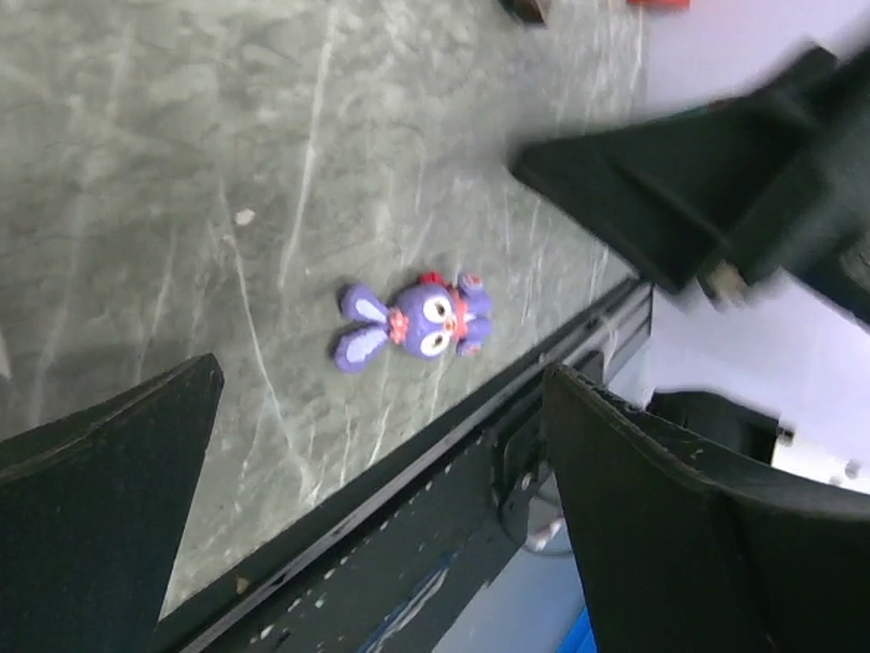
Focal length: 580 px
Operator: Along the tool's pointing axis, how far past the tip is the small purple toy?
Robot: That'd be 8.5 centimetres.
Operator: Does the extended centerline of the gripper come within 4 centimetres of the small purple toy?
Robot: No.
